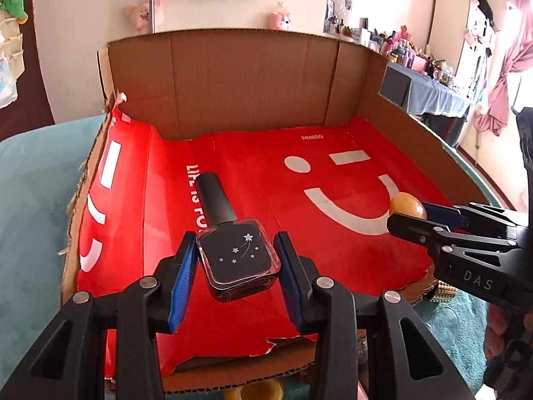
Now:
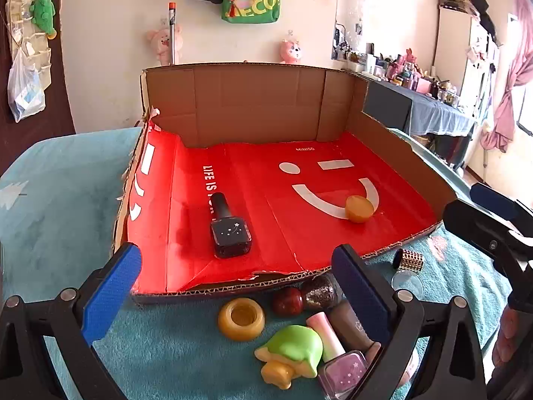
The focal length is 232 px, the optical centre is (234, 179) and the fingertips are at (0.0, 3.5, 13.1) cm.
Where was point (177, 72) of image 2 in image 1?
[149, 43]
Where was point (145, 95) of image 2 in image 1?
[107, 76]
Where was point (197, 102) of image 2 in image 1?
[176, 81]
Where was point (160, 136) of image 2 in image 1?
[129, 129]
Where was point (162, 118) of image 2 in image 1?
[131, 103]
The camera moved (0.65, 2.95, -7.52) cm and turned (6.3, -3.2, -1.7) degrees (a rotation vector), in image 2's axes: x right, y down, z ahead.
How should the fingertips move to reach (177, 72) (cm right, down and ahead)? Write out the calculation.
Match in image 1: (149, 43)
Lens distortion: too large to triangulate
Depth by eye: about 29.5 cm
Right of the camera: about -8.1 cm
Down from the camera: about -15.1 cm
Offset = (right, down, depth) - fingertips = (-8.1, -15.1, 29.5) - (0.0, 3.5, 13.1) = (-8.1, -18.6, 16.4) cm
Would closing now pinch that exact spot? no
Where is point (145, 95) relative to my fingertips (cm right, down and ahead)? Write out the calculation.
Match in image 1: (107, 76)
Lens distortion: too large to triangulate
Depth by eye: about 28.8 cm
Right of the camera: about -12.4 cm
Down from the camera: about -11.6 cm
Offset = (right, down, depth) - fingertips = (-12.4, -11.6, 28.8) - (0.0, 3.5, 13.1) = (-12.4, -15.1, 15.7) cm
Would closing now pinch that exact spot? no
